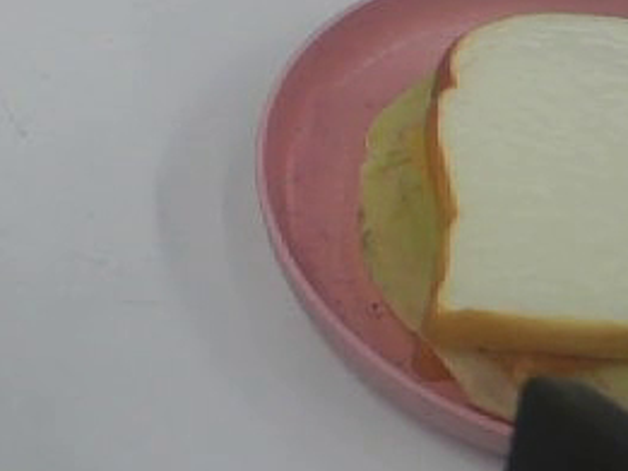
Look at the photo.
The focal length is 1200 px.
Which is farther out, the sandwich at [609, 205] or the pink plate at [318, 142]?
Answer:
pink plate
Please report the distance between the lens and the spot at pixel [232, 246]. I need it in metres. Digits only.
Answer:
0.436
need distance the spot at pixel [530, 140] to the spot at pixel [480, 258]
I need it in metres. Digits only.
Answer:
0.050
How far off is the spot at pixel [405, 8] from whoever took this picture? I need it in metres. Digits only.
Answer:
0.480
